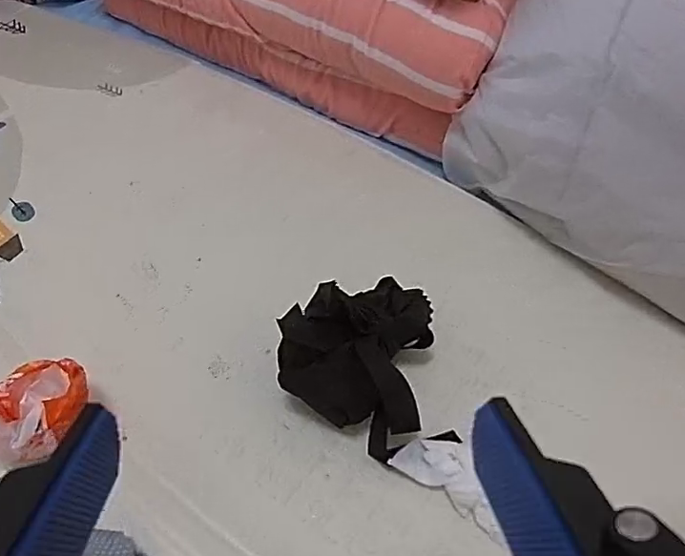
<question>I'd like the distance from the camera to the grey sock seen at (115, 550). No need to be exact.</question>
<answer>31 cm.</answer>
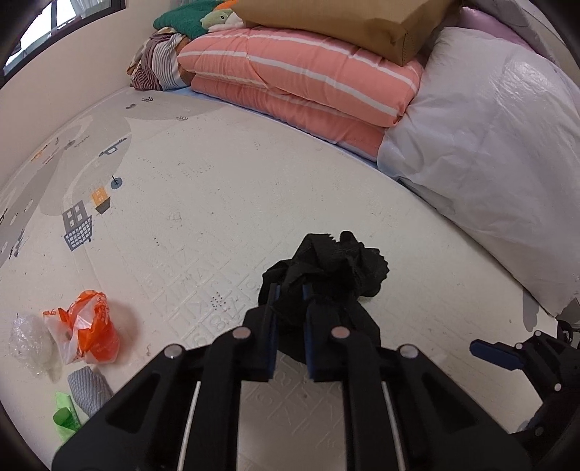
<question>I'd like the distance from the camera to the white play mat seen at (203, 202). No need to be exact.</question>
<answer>26 cm.</answer>
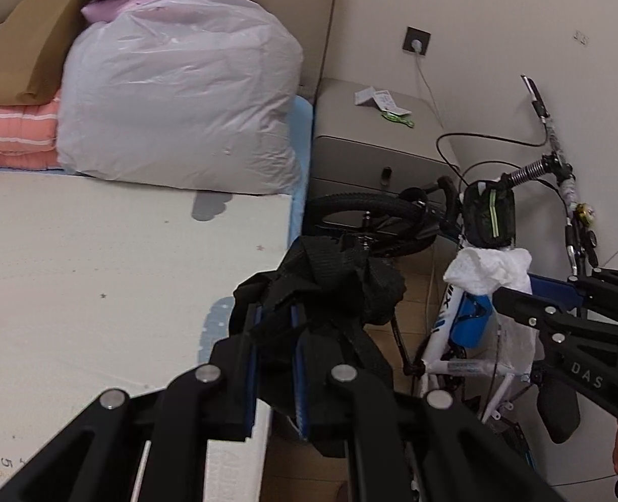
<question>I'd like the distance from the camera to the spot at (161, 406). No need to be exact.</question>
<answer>6 cm.</answer>
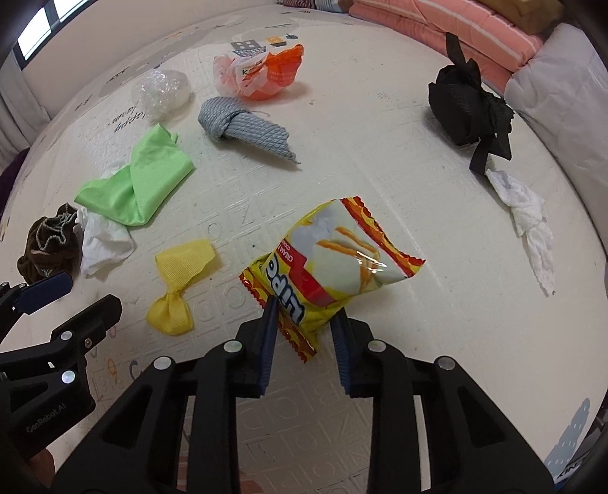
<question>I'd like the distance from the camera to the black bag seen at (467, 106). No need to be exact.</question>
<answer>14 cm.</answer>
